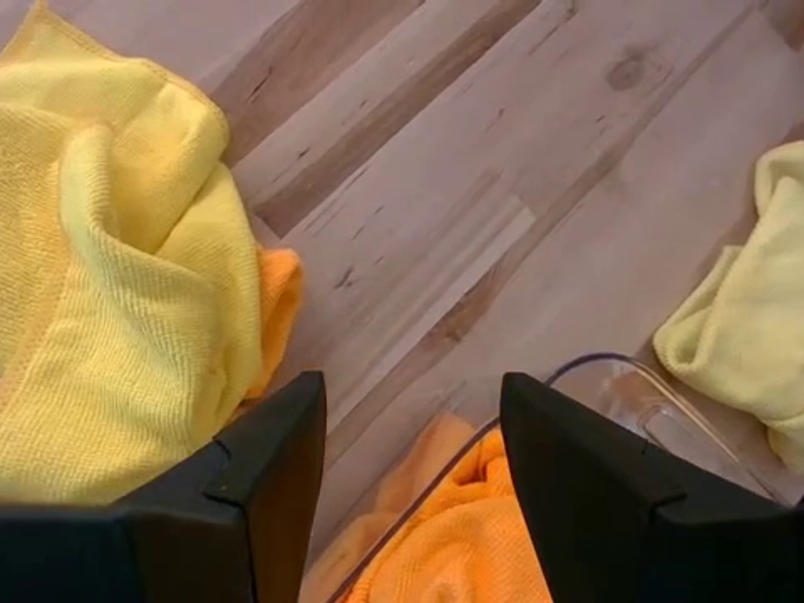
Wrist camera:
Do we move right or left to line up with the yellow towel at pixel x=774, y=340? Right.
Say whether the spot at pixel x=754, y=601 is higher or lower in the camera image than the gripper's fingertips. Lower.
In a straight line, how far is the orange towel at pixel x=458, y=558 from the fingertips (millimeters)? 141 millimeters.
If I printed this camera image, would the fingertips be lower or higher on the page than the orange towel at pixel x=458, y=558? Higher.
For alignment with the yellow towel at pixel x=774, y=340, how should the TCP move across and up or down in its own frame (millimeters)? 205 millimeters to the right, then 60 millimeters down.
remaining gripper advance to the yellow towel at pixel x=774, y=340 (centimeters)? 16.8 centimeters.
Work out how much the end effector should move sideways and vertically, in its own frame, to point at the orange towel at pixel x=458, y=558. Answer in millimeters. 25 millimeters to the right, then 116 millimeters down.
